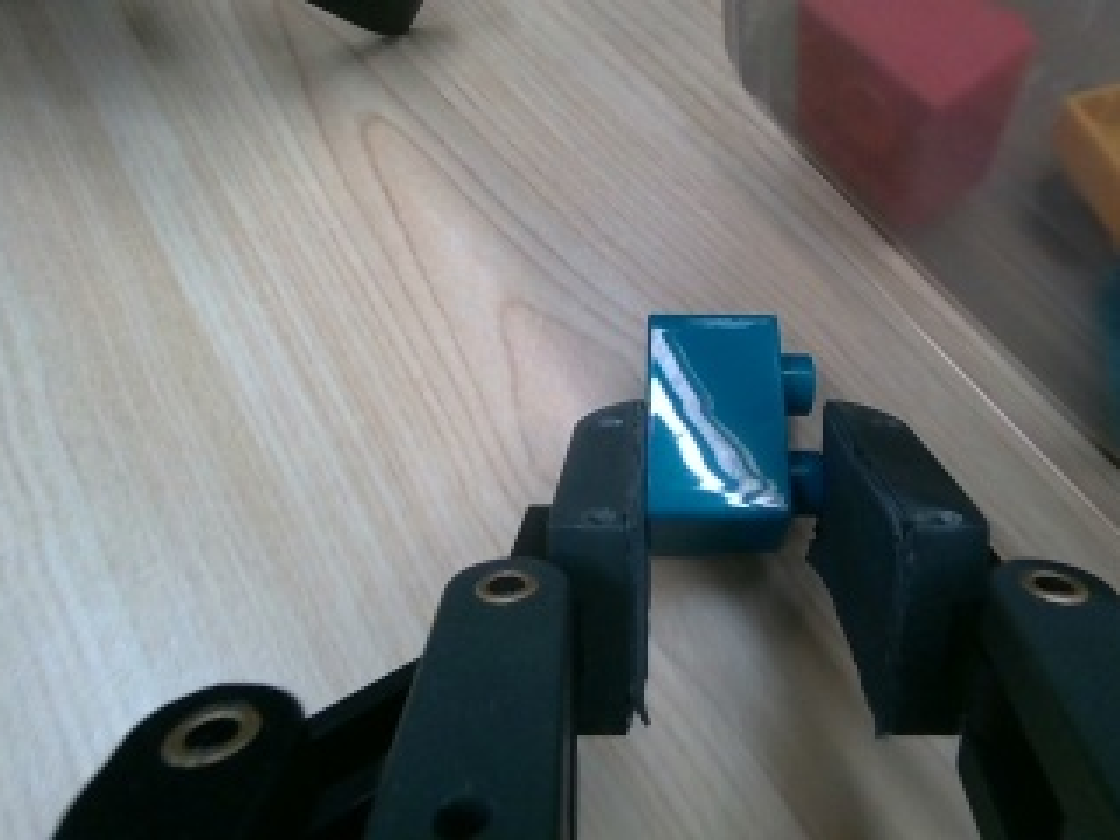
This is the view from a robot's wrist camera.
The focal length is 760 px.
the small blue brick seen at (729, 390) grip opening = 16 millimetres
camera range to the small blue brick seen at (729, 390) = 93 millimetres
